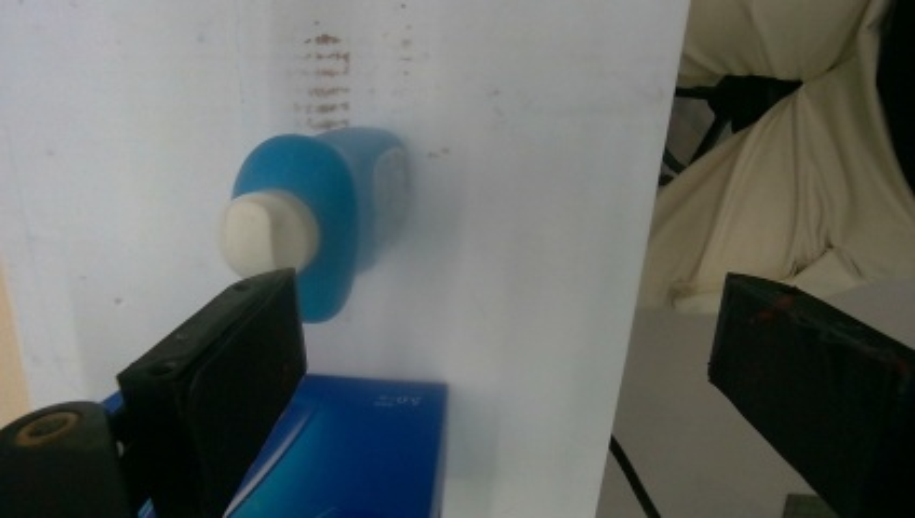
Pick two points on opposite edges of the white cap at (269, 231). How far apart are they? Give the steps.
True size ≈ 3.1 cm
Opposite edges: (222, 238), (316, 226)
Size in pixels = √((316 - 222)² + (238 - 226)²) = 95 px
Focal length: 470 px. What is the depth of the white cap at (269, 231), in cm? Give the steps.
Depth = focal length · true size / size in pixels = 470 · 3.1 / 95 = 15.3 cm
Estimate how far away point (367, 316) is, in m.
0.370
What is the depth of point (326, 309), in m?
0.199
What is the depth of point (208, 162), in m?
0.343
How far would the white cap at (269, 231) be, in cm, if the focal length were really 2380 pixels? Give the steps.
Depth = focal length · true size / size in pixels = 2380 · 3.1 / 95 = 77.7 cm
